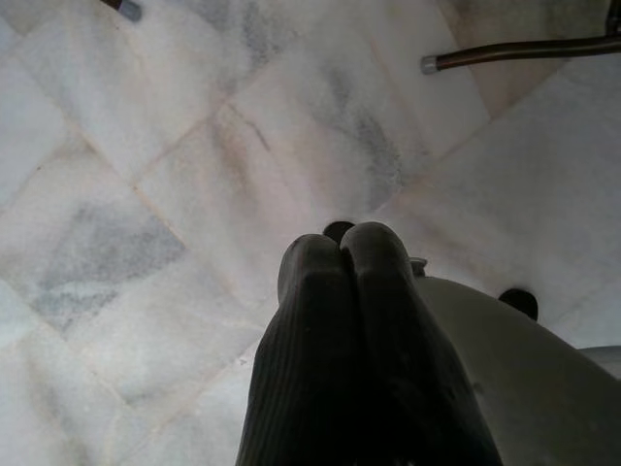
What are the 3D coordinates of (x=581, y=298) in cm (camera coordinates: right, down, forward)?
(43.4, 10.8, 63.7)

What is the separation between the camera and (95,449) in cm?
65.9

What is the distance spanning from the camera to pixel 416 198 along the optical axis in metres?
0.63

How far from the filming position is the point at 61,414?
0.66m

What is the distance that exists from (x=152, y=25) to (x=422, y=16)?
42.4 cm

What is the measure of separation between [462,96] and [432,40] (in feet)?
0.33

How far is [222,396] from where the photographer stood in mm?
652

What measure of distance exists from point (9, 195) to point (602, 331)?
987 millimetres

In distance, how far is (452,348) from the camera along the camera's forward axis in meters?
0.07

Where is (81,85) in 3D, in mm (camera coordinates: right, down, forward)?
(-370, -232, 625)

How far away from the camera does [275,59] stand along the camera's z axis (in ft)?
2.04

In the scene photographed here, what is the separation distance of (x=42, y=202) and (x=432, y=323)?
2.412 ft

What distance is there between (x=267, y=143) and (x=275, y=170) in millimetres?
45

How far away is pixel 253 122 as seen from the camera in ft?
2.06

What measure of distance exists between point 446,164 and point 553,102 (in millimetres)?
195

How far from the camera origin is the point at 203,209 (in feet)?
2.08

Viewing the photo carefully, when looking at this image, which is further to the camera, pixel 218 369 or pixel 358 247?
pixel 218 369

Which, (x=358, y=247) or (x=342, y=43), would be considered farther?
(x=342, y=43)

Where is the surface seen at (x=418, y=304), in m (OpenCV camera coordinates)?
(0.018, 0.013, 0.068)

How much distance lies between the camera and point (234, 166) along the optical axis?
63.1cm
